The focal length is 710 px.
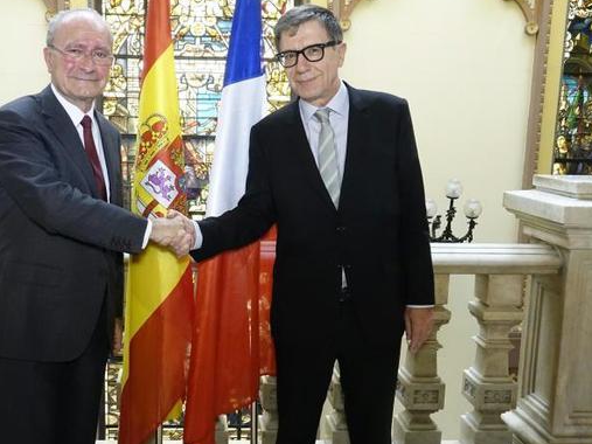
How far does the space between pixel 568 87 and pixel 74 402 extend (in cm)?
655

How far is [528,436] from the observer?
8.27ft

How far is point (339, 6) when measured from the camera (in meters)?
6.27

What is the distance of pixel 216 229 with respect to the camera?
2117 mm

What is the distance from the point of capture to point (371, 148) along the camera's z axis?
2.00 meters

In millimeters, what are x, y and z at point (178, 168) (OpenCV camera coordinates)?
(-377, -170, 2233)

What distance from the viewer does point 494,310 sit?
248 cm

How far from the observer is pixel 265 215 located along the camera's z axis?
2.14 meters

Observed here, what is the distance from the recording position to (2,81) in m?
5.96

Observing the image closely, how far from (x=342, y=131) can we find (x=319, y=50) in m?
0.24

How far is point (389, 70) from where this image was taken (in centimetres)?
649

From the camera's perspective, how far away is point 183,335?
2.20m

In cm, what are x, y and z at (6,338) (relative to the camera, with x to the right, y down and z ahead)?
(-76, 31, 178)

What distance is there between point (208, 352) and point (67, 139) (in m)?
0.81

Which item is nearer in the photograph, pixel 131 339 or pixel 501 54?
pixel 131 339

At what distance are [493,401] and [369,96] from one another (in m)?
1.19

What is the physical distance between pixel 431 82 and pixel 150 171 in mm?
4831

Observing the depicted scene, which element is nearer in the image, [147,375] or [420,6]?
[147,375]

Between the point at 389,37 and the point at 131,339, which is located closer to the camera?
the point at 131,339

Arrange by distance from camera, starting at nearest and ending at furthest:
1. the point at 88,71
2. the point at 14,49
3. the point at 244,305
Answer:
the point at 88,71
the point at 244,305
the point at 14,49

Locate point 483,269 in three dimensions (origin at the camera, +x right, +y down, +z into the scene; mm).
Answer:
(603, 154, 2375)

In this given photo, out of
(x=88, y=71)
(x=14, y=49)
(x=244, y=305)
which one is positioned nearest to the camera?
(x=88, y=71)

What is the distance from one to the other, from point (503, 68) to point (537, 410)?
4.77 meters
